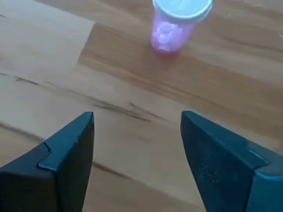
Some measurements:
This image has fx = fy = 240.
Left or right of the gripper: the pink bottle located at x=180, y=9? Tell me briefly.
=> For the pink bottle located at x=180, y=9, it's right.
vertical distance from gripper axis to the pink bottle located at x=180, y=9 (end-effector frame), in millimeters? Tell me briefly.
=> It's 48 mm up.
